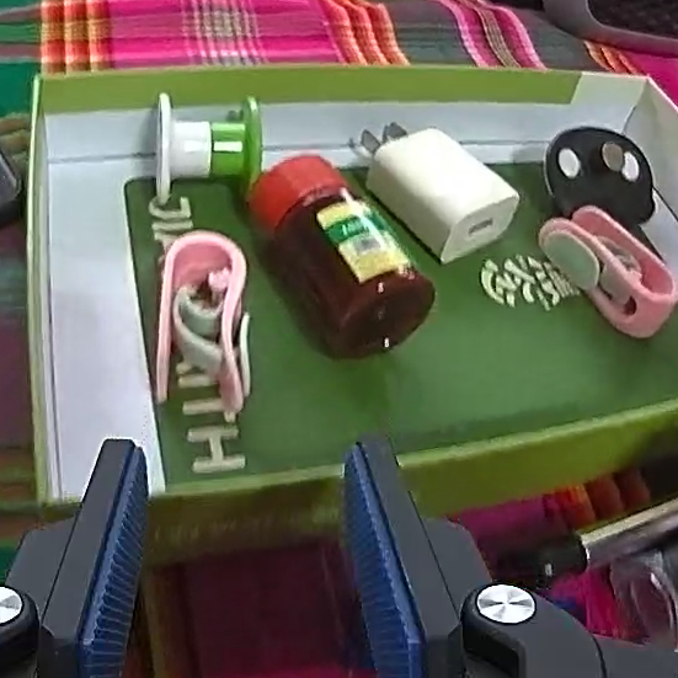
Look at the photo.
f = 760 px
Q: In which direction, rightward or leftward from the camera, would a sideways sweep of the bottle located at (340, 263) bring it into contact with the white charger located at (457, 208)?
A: rightward
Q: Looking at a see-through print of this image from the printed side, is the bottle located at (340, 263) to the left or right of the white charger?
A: left
